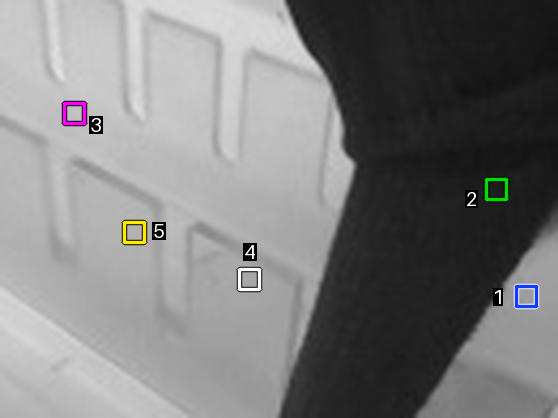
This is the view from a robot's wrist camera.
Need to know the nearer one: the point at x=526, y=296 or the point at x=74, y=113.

point at x=526, y=296

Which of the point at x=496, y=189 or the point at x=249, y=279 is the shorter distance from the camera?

point at x=496, y=189

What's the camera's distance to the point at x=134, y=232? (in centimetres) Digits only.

21.4

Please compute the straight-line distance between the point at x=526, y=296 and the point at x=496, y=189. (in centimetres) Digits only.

11.1

